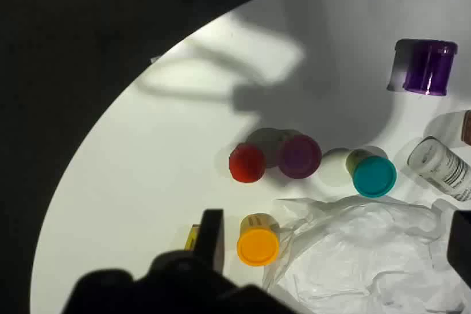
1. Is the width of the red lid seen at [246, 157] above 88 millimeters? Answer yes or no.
No
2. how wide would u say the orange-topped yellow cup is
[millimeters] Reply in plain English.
Somewhere near 47 millimeters.
